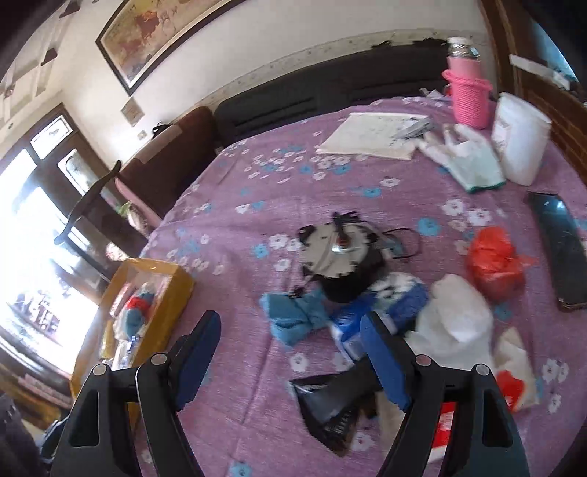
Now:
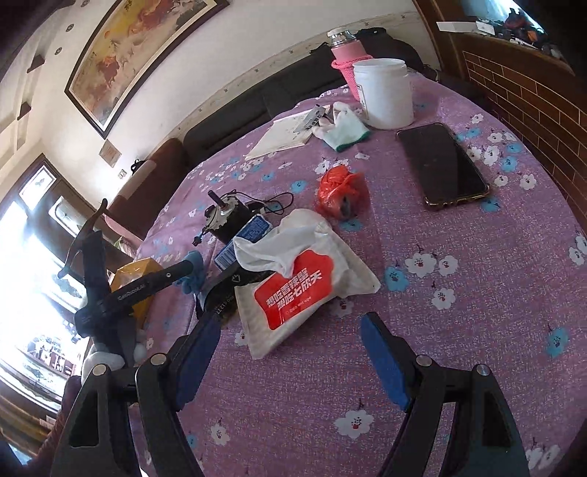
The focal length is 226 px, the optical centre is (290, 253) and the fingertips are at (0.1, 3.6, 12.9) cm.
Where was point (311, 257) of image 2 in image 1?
[508, 379]
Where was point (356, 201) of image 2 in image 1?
[513, 285]
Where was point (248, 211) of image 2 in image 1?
[375, 253]
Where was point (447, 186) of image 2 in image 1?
[582, 285]
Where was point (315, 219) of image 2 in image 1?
[479, 301]
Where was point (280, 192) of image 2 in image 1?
[399, 226]
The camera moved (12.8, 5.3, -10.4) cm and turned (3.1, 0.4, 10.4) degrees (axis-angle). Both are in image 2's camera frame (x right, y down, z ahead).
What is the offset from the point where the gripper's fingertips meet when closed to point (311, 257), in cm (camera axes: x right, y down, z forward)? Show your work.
Match in image 1: (508, 379)
Lens distortion: too large to triangulate
Depth ≈ 17.1 cm
Right of the camera = (x − centre x) × depth ÷ focal length = (311 − 290) × 17.1 ÷ 226 = 1.6 cm
Down from the camera = (y − centre y) × depth ÷ focal length = (257 − 253) × 17.1 ÷ 226 = 0.3 cm
From the fingertips = (right, down, depth) − fingertips = (1.6, 0.3, 17.1) − (0.1, 3.6, 12.9) = (1.5, -3.3, 4.2) cm
Between the fingers? no
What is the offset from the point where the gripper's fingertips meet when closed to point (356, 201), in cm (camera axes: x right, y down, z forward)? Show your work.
Match in image 1: (513, 285)
Lens distortion: too large to triangulate
Depth ≈ 22.7 cm
Right of the camera ≈ 7.0 cm
Down from the camera ≈ -5.5 cm
From the fingertips = (right, down, depth) − fingertips = (7.0, -5.5, 22.7) − (0.1, 3.6, 12.9) = (6.9, -9.1, 9.8) cm
Between the fingers? no
